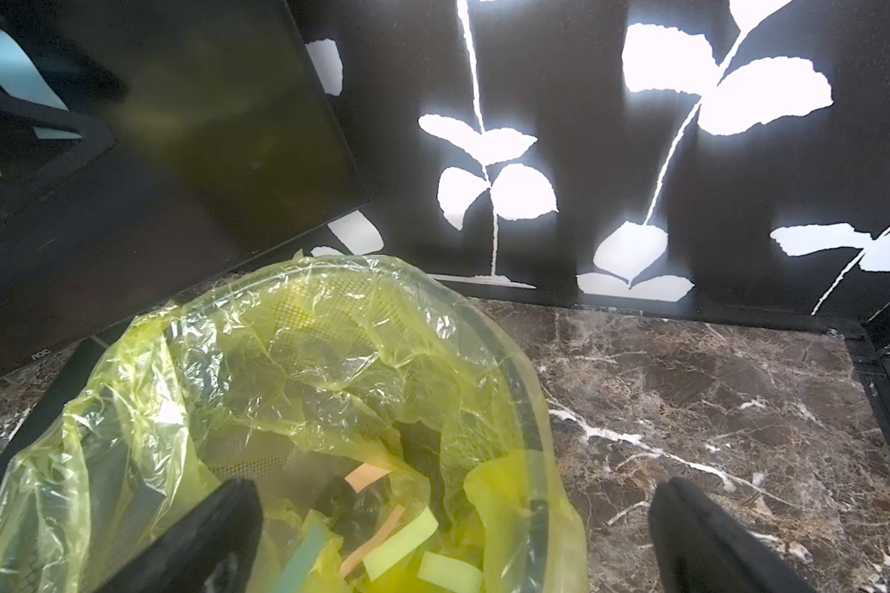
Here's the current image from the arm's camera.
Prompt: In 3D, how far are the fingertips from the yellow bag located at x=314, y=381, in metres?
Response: approx. 0.242 metres

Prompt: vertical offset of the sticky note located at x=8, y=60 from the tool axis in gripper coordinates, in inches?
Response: 3.2 inches up

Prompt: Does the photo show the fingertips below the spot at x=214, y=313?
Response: yes

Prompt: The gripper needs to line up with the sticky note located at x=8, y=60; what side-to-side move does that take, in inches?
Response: 9.7 inches to the left

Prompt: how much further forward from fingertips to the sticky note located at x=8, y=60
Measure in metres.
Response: approx. 0.185 metres

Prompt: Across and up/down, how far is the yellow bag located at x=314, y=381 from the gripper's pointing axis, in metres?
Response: 0.105 metres to the left, then 0.126 metres down

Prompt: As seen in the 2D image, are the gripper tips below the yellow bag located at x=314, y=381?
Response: yes

